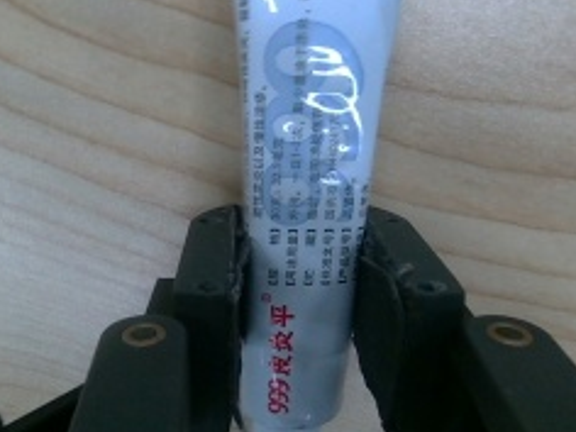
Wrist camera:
Tell me the distance between the point at x=401, y=189 and the point at x=101, y=150.
a. 10 centimeters
b. 6 centimeters
c. 2 centimeters
d. 3 centimeters
b.

I want to know how far the tube @ x=316, y=150 is from the camera.
a. 4 centimeters
b. 7 centimeters
c. 2 centimeters
d. 14 centimeters
b.

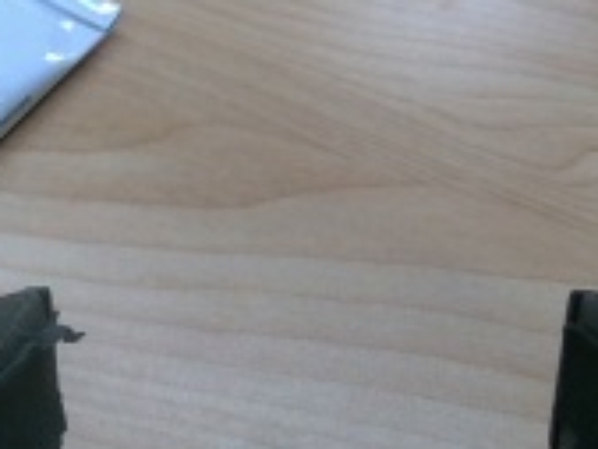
Tell me the distance between the point at x=242, y=196 and the point at x=355, y=37.
a. 10 centimeters
b. 6 centimeters
c. 3 centimeters
b.

I want to know how far the point at x=412, y=348 is from the camera.
a. 5 centimeters
b. 9 centimeters
c. 17 centimeters
c.

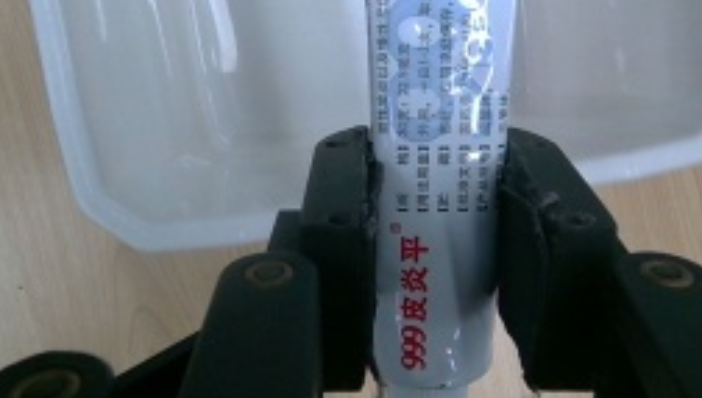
Tell me the distance between the point at x=296, y=101 and the white ointment tube @ x=433, y=65.
a. 19 centimeters
b. 9 centimeters
c. 40 centimeters
a.

I want to know how far the point at x=271, y=40 is from the camera.
a. 26 centimeters
b. 117 centimeters
c. 246 centimeters
d. 56 centimeters
a.

